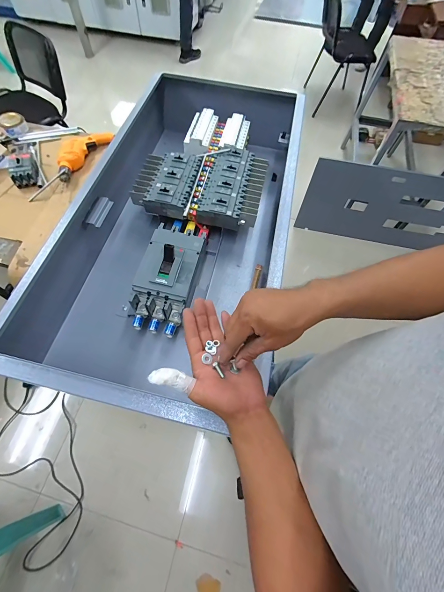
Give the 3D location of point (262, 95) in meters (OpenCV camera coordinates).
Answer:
(0.140, -0.699, 0.932)

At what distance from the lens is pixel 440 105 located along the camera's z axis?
129.1cm

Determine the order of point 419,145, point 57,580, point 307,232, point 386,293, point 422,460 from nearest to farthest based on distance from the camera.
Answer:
point 422,460 → point 386,293 → point 57,580 → point 307,232 → point 419,145

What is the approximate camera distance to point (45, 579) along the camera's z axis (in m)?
1.025

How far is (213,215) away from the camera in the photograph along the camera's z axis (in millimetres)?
790

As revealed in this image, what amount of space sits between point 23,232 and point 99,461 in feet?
3.263

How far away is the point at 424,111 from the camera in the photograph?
126.3 centimetres

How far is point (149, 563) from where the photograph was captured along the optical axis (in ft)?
3.571

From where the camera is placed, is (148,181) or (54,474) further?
(54,474)

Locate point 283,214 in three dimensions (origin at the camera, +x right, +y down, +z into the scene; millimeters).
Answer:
(159, -216, 713)

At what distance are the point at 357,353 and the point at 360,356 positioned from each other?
0.011 meters

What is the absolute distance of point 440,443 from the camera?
19.9 centimetres

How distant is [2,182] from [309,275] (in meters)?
1.622

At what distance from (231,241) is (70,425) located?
1135 mm

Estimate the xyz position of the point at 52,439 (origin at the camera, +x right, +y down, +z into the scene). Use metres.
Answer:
(-0.780, 0.656, 1.233)

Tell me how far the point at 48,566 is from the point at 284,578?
1281mm

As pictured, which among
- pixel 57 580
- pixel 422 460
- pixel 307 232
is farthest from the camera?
pixel 307 232

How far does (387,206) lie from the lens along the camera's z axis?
5.274 feet

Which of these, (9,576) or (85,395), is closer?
(85,395)

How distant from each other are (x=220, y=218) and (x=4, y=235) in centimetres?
75.7

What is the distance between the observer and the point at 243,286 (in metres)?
0.865

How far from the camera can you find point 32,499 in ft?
3.634

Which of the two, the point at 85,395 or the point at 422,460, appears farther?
the point at 85,395
